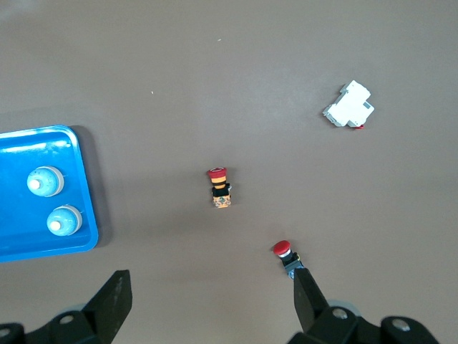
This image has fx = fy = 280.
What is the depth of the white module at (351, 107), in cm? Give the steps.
True size ≈ 8.6 cm
Opposite edges: (336, 126), (367, 89)
Size in pixels = √((367 − 336)² + (126 − 89)²) = 48 px
Depth = focal length × true size ÷ size in pixels = 280 × 8.6 ÷ 48 = 50.2 cm
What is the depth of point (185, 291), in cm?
61.5
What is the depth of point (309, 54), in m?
0.535
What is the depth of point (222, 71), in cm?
54.5
